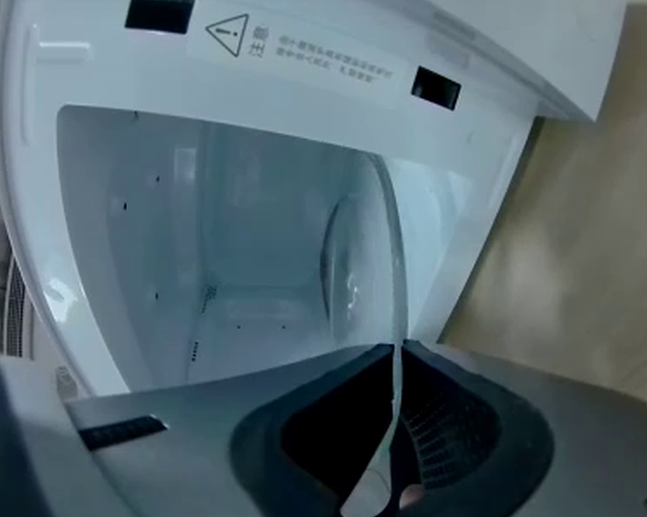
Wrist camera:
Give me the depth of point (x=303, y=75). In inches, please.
3.0 inches.

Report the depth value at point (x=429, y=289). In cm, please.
15.1 centimetres.

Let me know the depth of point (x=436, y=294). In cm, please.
15.2 centimetres.

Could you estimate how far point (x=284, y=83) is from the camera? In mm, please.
76 millimetres.

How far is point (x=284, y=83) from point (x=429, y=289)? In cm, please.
13.3 centimetres.

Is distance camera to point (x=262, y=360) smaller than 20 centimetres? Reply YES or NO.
NO.

